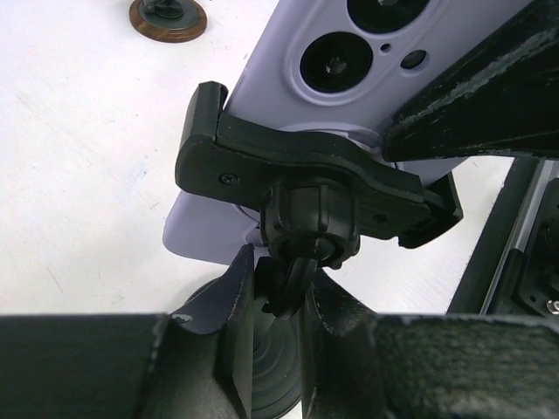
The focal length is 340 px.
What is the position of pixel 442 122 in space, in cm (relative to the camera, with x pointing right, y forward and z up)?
(4.0, 8.5, 2.3)

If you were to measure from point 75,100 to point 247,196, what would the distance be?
1.154ft

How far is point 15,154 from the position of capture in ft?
1.049

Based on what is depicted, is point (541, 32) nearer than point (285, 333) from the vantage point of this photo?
Yes

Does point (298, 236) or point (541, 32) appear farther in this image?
point (298, 236)

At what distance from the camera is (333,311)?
0.266 feet

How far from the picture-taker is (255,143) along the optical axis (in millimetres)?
94

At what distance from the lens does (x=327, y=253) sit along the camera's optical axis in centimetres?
10.3

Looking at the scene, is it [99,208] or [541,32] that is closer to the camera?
[541,32]

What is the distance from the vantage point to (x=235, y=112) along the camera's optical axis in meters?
0.098

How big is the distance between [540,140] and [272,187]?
7.3 cm

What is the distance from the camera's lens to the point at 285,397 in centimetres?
24.1

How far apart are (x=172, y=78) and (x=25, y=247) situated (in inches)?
9.43

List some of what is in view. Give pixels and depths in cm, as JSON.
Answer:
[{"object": "black phone stand", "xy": [306, 166], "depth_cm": 9.6}, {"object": "lavender phone", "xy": [288, 78], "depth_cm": 8.8}]

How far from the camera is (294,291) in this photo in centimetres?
9.5

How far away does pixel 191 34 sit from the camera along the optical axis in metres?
0.447

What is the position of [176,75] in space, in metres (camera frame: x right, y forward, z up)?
(-0.125, 0.406, 0.167)

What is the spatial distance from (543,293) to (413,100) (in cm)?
34.5
